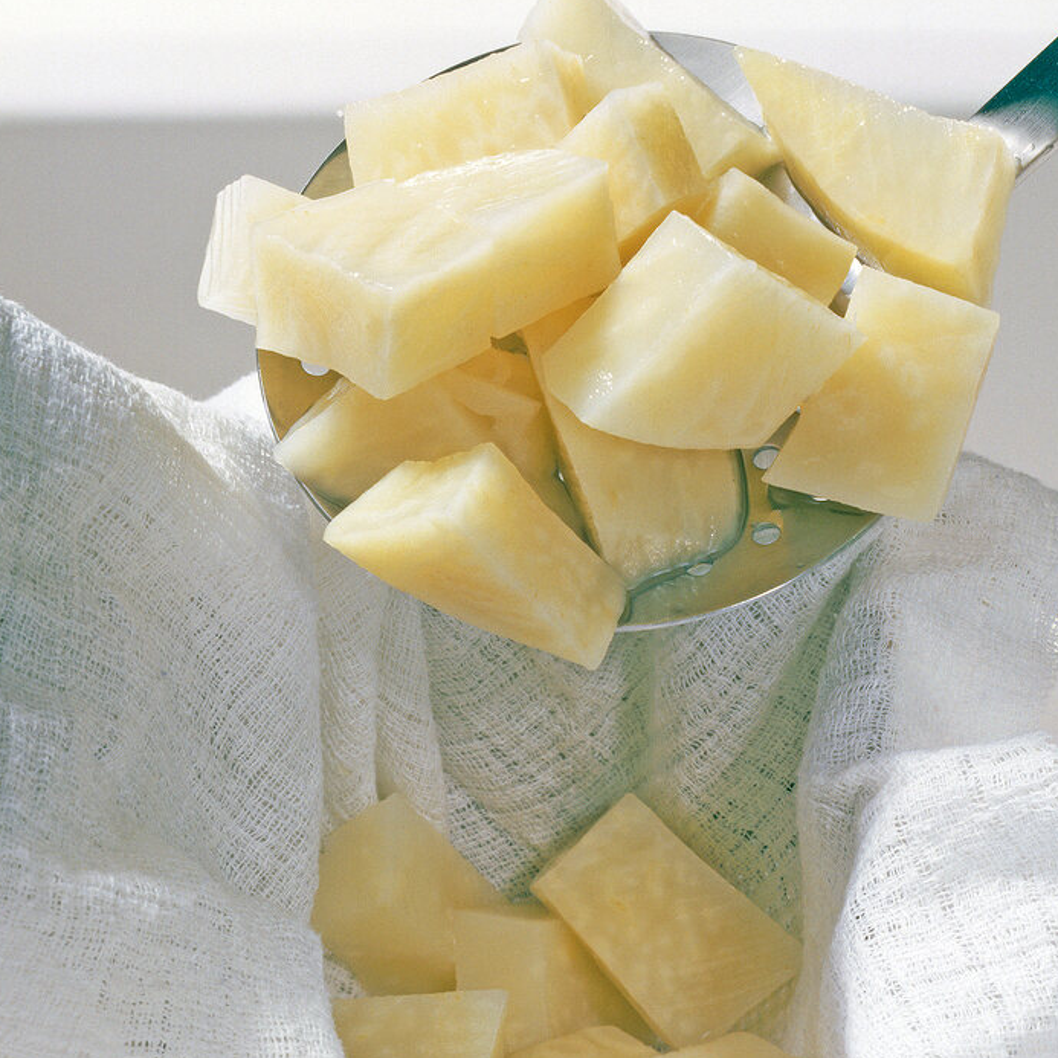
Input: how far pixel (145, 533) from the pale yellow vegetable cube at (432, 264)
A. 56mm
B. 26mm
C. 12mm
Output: A.
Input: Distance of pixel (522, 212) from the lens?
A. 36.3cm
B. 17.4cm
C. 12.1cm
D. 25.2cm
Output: A.
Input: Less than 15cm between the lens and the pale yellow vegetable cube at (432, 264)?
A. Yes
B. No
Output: B.
